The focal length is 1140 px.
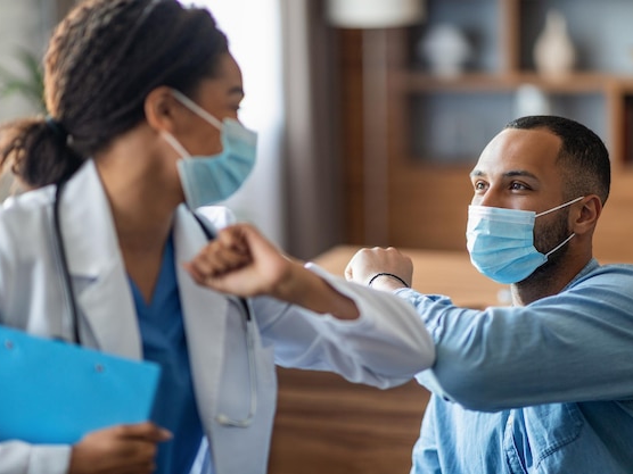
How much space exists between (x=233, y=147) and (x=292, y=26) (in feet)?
12.1

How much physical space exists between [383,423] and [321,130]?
269 cm

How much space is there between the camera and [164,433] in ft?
4.11

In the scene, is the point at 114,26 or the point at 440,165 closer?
the point at 114,26

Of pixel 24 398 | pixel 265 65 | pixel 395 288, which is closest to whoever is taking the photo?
pixel 24 398

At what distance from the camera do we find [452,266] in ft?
10.8

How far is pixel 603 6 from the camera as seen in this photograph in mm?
5276

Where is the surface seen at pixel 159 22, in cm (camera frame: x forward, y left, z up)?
(132, 18, 25)

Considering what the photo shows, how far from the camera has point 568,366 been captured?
1521mm

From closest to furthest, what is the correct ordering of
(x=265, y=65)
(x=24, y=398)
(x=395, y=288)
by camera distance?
1. (x=24, y=398)
2. (x=395, y=288)
3. (x=265, y=65)

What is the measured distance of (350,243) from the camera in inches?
220

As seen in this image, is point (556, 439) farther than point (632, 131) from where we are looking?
No

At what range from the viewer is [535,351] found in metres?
1.50

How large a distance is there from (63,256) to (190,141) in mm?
204

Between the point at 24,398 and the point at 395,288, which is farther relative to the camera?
the point at 395,288

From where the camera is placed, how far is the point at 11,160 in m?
1.44

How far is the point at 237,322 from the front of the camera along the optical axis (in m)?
1.45

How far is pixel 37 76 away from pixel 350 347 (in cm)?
219

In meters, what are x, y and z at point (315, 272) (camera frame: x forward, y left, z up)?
(1.42, 0.00, -0.04)

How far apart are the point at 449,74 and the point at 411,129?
0.44 meters

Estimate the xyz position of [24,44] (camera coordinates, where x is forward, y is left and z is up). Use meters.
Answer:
(3.62, 0.93, 0.61)

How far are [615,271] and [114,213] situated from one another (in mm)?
780

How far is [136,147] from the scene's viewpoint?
1.35 meters
